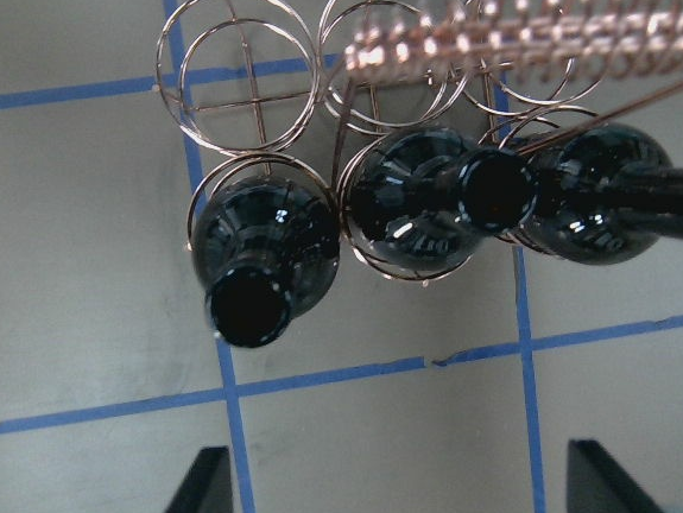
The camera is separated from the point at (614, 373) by 45 cm.
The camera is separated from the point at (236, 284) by 17 cm.
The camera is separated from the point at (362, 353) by 44 cm.
